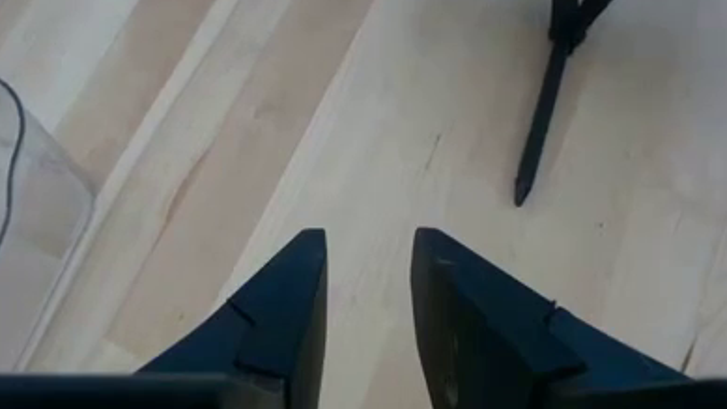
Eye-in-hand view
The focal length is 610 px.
[INFO] range to the spot at (613, 124): 37.0 cm
[INFO] the spot at (309, 251) depth (from camera): 9.7 cm
[INFO] distance camera to the spot at (255, 256): 34.4 cm
[INFO] depth to the spot at (701, 389): 4.0 cm
[INFO] sensor-to-spot at (66, 189) distance: 34.9 cm
